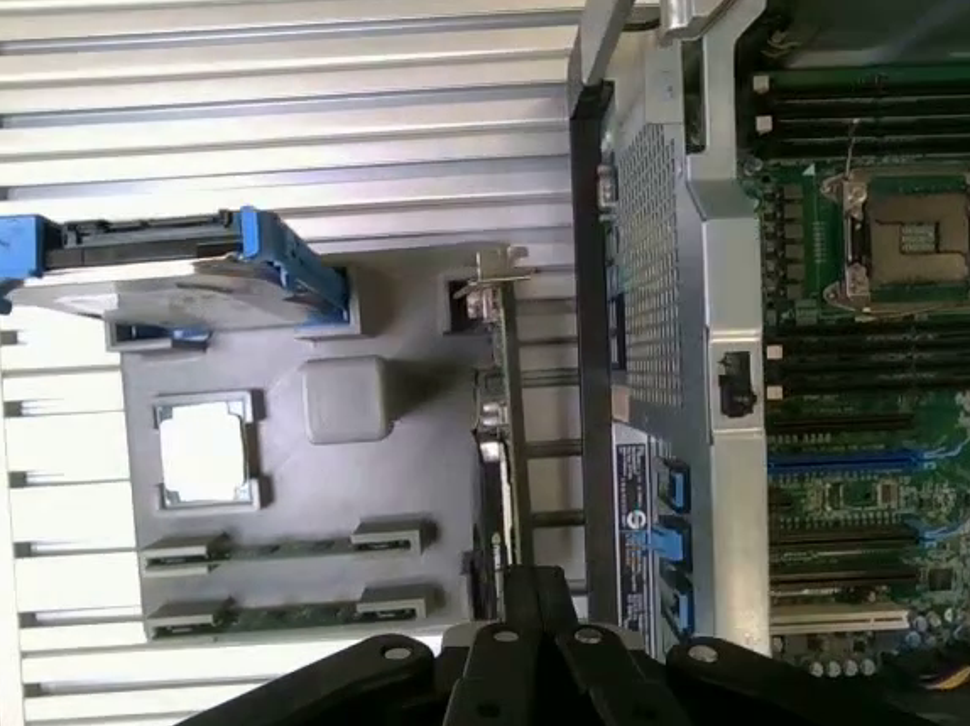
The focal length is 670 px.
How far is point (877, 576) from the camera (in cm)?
35.0
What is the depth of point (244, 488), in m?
0.352
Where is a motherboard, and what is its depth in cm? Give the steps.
Location: (882, 173)
Edge pixels: (882, 70), (882, 676)
Apparent size = 676 - 70 = 606 px
Real size ~ 32.0 cm
Depth = focal length * real size / apparent size = 670 * 32.0 / 606 = 35.4 cm
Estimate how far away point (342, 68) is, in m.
0.371
